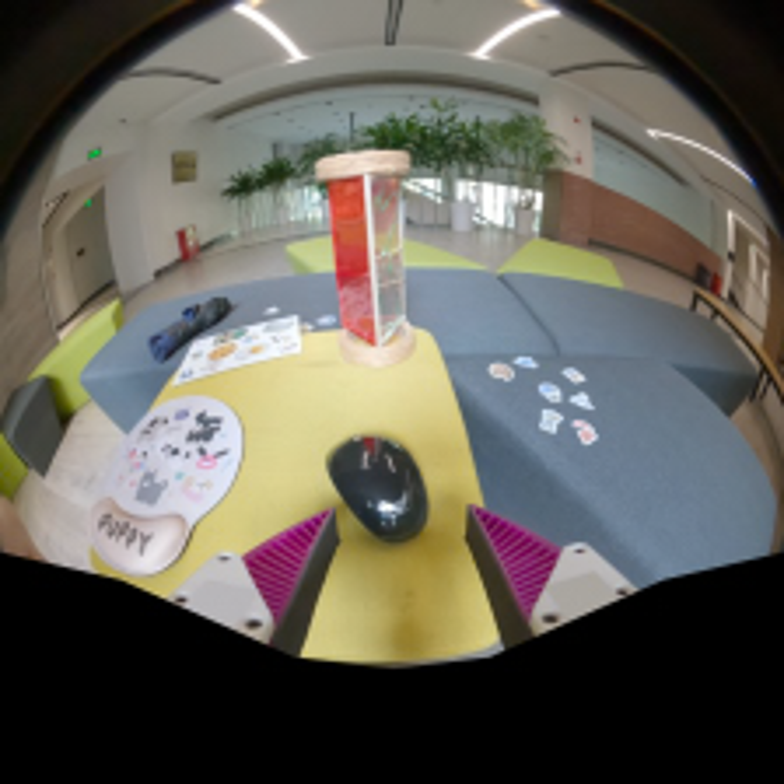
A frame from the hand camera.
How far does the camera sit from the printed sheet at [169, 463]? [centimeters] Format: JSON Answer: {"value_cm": 24.9}
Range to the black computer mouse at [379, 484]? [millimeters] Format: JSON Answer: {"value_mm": 196}
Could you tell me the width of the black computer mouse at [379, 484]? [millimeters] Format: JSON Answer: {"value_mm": 53}
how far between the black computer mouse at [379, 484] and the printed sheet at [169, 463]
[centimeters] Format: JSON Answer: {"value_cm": 23.1}
